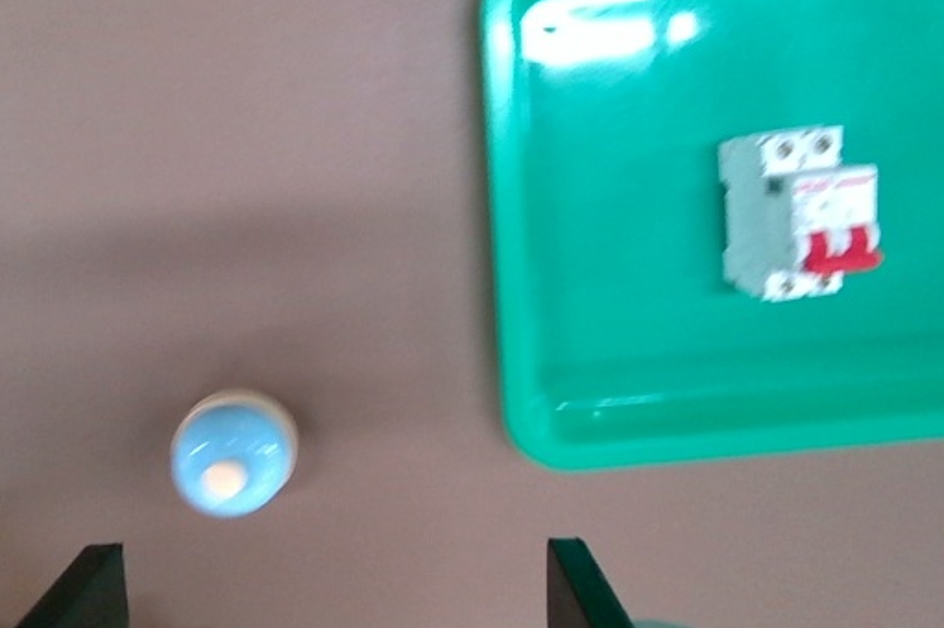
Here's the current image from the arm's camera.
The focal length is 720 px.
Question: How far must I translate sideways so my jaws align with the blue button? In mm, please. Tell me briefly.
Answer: That's 63 mm left.

